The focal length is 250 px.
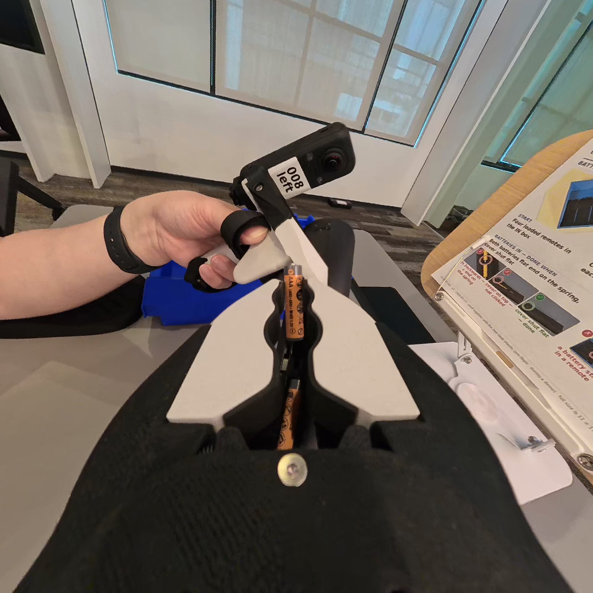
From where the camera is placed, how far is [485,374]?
1.404ft

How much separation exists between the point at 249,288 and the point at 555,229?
35.5 centimetres

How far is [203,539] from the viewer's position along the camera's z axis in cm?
4.1

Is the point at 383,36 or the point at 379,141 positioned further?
the point at 379,141

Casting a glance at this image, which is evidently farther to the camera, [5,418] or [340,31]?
[340,31]

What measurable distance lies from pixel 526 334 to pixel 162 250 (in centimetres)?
37.4

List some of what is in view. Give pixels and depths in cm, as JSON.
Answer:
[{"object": "instruction board", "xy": [529, 288], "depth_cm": 26.6}, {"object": "orange AAA battery", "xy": [293, 308], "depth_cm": 14.0}, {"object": "remote", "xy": [335, 247], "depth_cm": 17.7}]

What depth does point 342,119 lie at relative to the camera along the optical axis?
2.60m

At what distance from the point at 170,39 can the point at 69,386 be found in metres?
2.76

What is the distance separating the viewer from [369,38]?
7.302 feet

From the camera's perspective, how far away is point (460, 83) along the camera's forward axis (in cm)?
257.6

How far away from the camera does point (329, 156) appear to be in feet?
0.74

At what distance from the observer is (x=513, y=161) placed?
11.266ft

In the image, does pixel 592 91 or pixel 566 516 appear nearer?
pixel 566 516

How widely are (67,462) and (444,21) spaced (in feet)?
12.14

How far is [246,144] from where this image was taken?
246.9cm

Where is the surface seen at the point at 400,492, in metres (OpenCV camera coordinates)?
(0.020, 0.037, 0.047)

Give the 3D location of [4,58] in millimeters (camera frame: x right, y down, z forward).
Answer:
(-1888, -1535, 1607)
